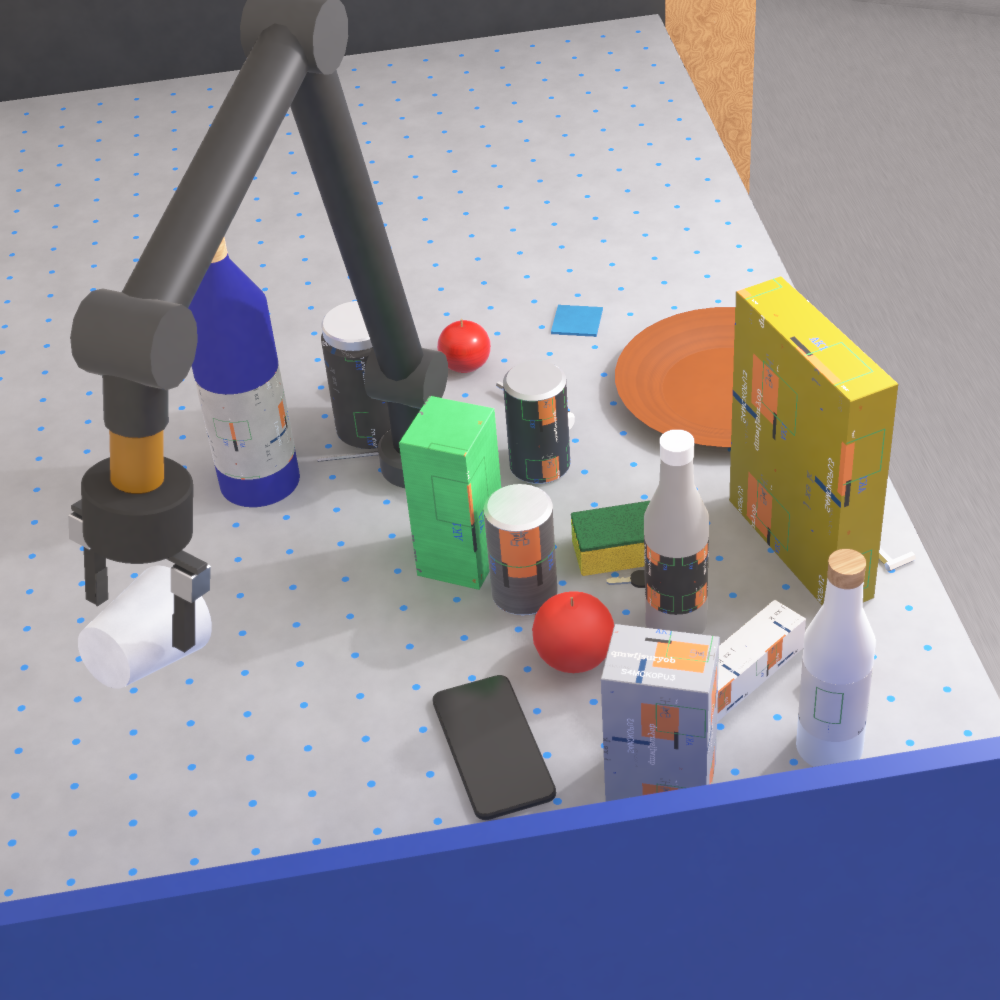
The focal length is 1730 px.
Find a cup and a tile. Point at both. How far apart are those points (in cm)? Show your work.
Cup: pixel (138, 632), depth ≈ 137.1 cm
Tile: pixel (577, 320), depth ≈ 205.9 cm
Offset across the image ≈ 49.6 cm
Depth offset = 205.9 − 137.1 = 68.8 cm
Straight-line distance = √(offset across the image² + depth offset²) = √(49.6² + 68.8²) = 84.8 cm
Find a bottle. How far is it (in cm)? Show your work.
Location: (836, 668)
Opposite edges: (803, 655), (873, 661)
Size in the image = √((873 − 803)² + (661 − 655)²) = 70 px
Physical size ≈ 5.8 cm
Depth = focal length × physical size / size in the image = 1730 × 5.8 / 70 = 143.3 cm
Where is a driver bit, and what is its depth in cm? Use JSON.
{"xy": [347, 456], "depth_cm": 190.1}
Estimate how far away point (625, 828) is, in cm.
125.4
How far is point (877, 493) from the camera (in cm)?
159.4
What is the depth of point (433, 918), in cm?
129.0
